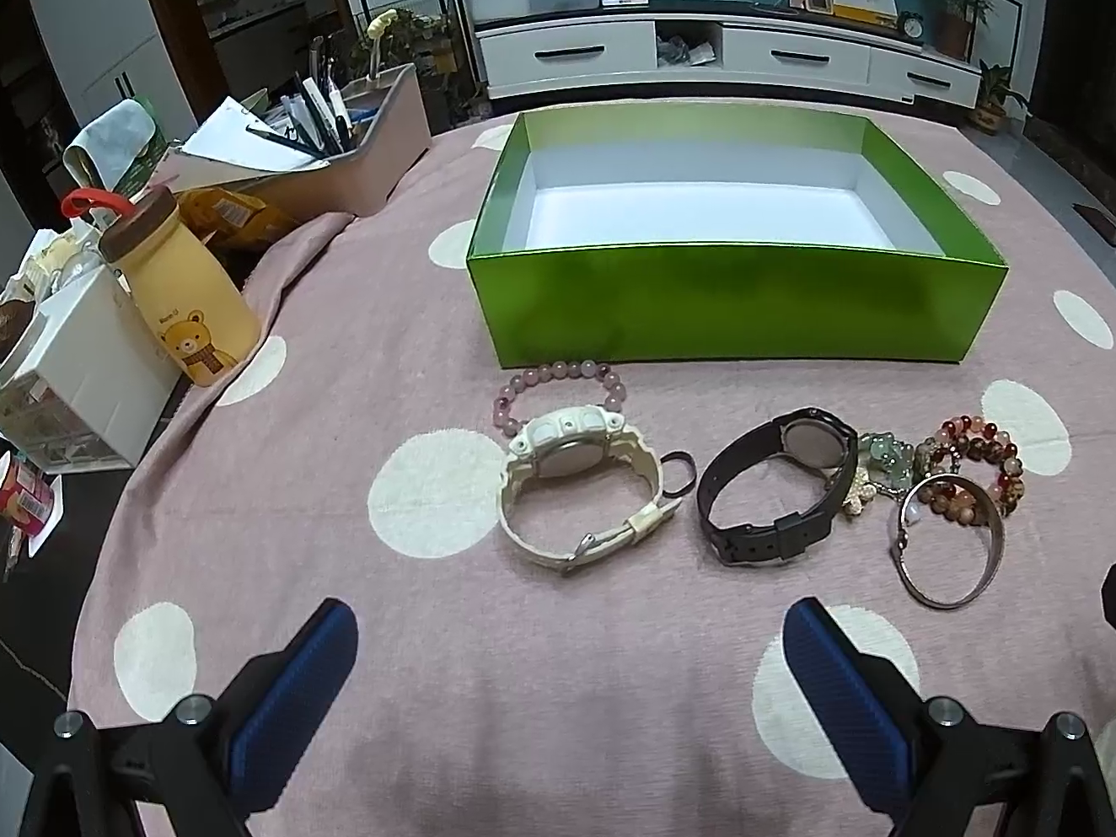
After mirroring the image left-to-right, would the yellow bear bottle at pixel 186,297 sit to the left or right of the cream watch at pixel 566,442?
Right.
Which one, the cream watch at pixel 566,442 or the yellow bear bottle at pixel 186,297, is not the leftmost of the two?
The cream watch.
